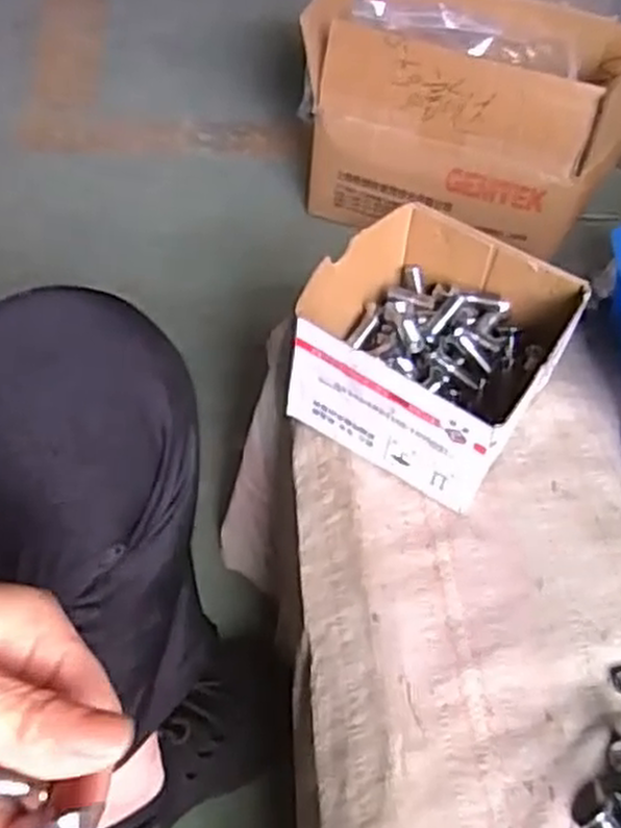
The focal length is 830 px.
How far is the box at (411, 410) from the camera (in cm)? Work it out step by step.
Endpoints: (484, 233), (356, 455)
Real span ~ 16.0 cm
Span in the image = sqrt((484 - 356)**2 + (455 - 233)**2) = 256 px
Distance from the camera = focal length * real span / span in the image = 830 * 16.0 / 256 = 51.9 cm
